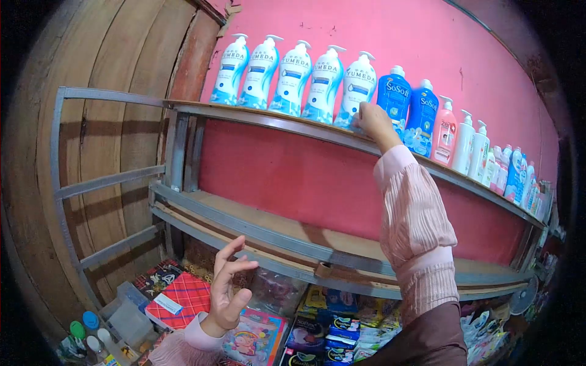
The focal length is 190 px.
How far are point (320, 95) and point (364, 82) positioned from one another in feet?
0.406

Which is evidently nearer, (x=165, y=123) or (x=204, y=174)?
(x=165, y=123)

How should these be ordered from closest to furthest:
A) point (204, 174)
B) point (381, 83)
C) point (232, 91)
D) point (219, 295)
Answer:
point (219, 295) < point (381, 83) < point (232, 91) < point (204, 174)

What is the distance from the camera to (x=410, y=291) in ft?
0.562

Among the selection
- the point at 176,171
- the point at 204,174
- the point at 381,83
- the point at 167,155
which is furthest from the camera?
the point at 204,174

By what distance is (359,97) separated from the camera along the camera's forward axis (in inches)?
16.37

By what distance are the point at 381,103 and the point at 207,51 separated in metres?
0.825

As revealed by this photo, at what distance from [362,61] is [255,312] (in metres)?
0.968

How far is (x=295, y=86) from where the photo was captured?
45.7 cm

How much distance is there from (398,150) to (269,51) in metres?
0.427

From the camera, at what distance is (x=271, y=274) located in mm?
741

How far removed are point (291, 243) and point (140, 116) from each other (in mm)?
669

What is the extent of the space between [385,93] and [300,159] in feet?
1.249

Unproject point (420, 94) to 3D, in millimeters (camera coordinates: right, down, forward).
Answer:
(371, -243, 372)

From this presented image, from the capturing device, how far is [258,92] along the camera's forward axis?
46.2 centimetres

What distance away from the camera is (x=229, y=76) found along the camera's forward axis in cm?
46.3

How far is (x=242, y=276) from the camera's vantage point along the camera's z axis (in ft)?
2.203

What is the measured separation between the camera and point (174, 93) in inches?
24.60

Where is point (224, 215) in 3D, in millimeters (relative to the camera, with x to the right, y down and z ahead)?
(-158, 86, 463)

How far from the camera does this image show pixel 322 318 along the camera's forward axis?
24.06 inches

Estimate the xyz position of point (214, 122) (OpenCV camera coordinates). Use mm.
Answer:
(-298, -252, 717)

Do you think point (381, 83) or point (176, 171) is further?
point (176, 171)
